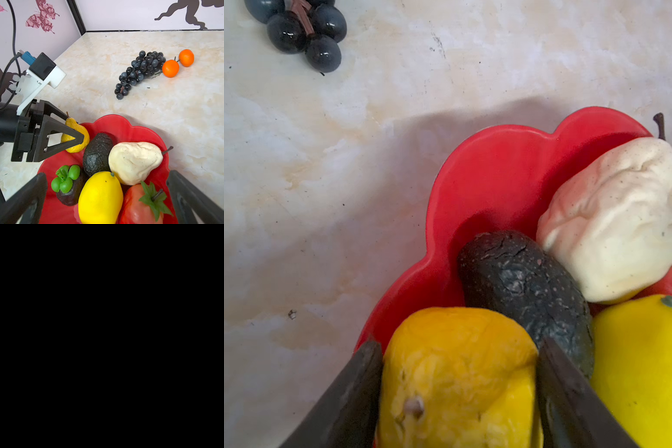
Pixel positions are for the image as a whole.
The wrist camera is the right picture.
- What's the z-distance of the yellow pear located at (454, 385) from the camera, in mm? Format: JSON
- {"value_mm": 75}
